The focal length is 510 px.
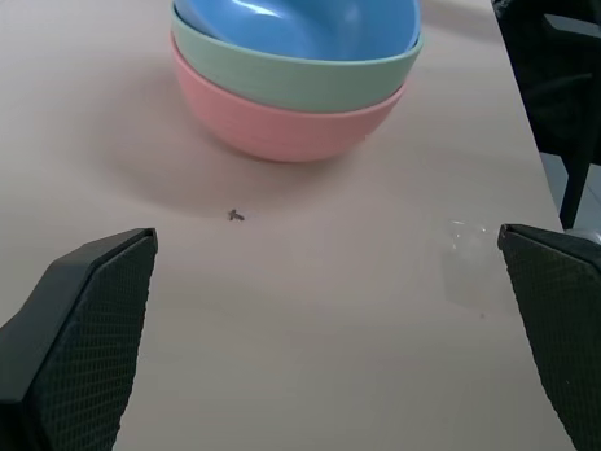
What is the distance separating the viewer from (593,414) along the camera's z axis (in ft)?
0.247

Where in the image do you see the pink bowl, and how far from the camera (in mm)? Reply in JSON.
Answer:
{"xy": [283, 128], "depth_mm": 239}

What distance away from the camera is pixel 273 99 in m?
0.227

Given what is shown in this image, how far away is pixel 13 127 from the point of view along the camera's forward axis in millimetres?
278

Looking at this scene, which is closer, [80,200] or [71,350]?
[71,350]

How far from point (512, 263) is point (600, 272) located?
25 mm

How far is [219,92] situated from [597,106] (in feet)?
2.813

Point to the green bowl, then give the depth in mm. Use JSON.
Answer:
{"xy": [295, 74], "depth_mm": 216}

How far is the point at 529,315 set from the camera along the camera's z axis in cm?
9.3

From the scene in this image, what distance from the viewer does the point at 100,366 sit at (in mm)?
73

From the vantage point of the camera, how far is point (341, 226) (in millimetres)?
274

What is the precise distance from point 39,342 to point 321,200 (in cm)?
22.8

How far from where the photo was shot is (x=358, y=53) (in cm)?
31.0

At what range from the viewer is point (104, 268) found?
76 mm

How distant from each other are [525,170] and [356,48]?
0.456ft

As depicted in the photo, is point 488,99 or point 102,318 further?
point 488,99

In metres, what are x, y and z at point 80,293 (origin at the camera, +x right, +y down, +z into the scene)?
(-0.030, 0.009, 0.069)

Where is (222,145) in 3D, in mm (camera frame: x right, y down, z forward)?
(-46, -47, 298)

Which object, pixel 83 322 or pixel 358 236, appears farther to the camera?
pixel 358 236
